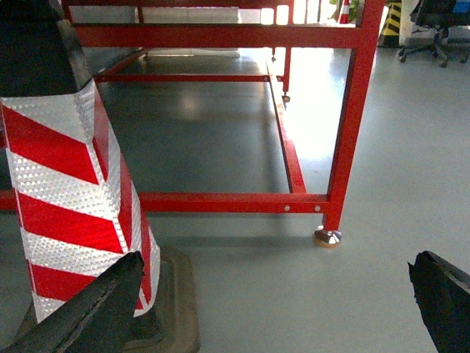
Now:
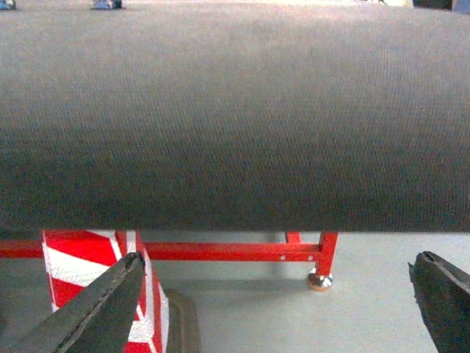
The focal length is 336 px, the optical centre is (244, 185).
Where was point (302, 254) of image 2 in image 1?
[309, 203]
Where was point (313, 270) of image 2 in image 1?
[320, 226]
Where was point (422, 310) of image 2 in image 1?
on the gripper
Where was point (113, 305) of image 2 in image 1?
on the gripper
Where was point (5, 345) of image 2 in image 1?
out of view
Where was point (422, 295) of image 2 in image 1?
on the gripper
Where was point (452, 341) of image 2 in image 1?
on the gripper
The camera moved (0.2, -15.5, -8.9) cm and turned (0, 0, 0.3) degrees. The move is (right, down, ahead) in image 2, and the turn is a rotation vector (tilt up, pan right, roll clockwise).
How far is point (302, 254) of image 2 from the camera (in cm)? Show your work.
Same point in image 1: (309, 203)
Lens distortion: small
With the camera's turn undone = (309, 203) rotated by (0, 0, -0.3) degrees = (309, 203)
Shift in y = 203 - 254 = -51 px
Pixels from centre = 203 - 185 = 18 px
Depth = (focal length * move down - pixels from centre * move ahead) / shift = (336 * (-15.5) - 18 * (-8.9)) / (-51) = (-5208 - (-160.2)) / (-51) = -5047.8 / (-51) = 99.0 cm
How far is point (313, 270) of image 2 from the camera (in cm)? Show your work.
Same point in image 1: (320, 226)
Lens distortion: small
With the camera's turn undone = (320, 226) rotated by (0, 0, -0.3) degrees = (320, 226)
Shift in y = 226 - 270 = -44 px
Pixels from centre = 226 - 185 = 41 px
Depth = (focal length * move down - pixels from centre * move ahead) / shift = (336 * (-15.5) - 41 * (-8.9)) / (-44) = (-5208 - (-364.9)) / (-44) = -4843.1 / (-44) = 110.1 cm
